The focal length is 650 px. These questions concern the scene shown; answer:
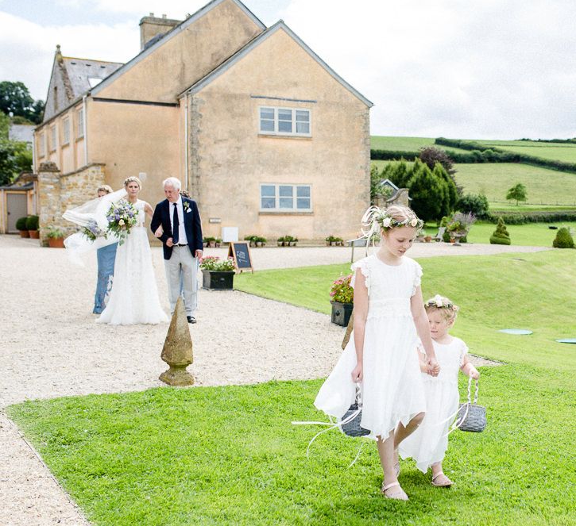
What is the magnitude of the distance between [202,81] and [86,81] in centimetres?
1265

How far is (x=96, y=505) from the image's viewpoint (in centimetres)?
415

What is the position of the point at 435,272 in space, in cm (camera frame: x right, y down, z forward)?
(459, 30, 2015)

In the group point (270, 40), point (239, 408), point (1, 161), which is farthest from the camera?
point (1, 161)

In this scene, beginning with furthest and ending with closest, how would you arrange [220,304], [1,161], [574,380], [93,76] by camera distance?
[1,161] → [93,76] → [220,304] → [574,380]

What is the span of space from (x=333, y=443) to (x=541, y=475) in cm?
161

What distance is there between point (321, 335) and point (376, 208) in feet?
20.4

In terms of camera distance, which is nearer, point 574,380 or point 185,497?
point 185,497

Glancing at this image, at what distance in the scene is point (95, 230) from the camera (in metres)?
11.3

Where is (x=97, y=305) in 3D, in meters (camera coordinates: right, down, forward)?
(-3.44, 0.76, 11.72)

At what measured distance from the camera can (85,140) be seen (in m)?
28.3

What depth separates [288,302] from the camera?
46.2 ft

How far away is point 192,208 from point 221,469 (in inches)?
264

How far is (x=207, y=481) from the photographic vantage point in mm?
4567

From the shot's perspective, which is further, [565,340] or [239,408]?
[565,340]

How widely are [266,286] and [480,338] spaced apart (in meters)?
6.49

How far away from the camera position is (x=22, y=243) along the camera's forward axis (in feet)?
101

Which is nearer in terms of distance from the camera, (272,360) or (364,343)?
(364,343)

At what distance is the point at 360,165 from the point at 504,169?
5274cm

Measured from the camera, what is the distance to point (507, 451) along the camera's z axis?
5201 millimetres

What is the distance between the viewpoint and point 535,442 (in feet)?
17.8

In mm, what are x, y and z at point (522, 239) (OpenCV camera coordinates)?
(15522, -1578, 42950)

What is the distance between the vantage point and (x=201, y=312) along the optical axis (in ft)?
40.6
